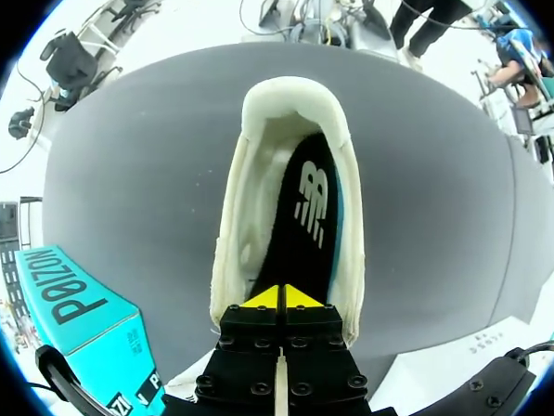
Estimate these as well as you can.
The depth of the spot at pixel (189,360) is 0.195 meters.
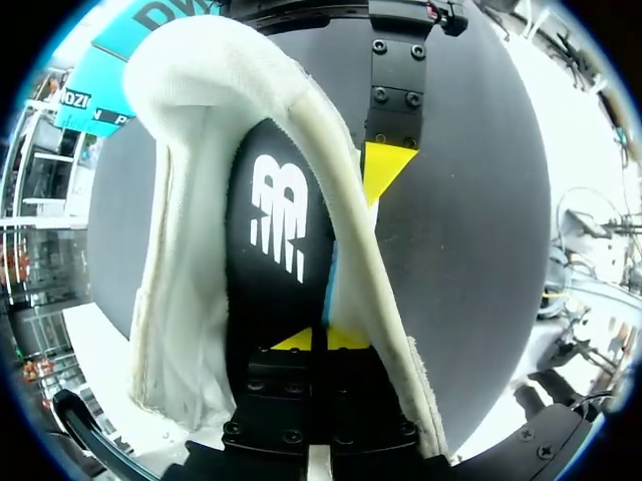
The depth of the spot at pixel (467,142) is 0.108 meters.
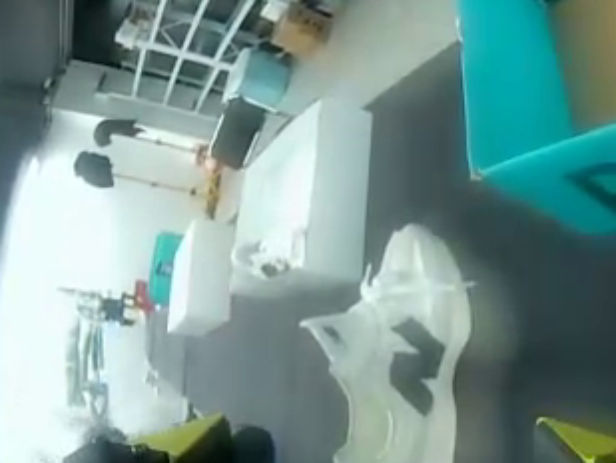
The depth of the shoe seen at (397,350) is 0.399 meters.
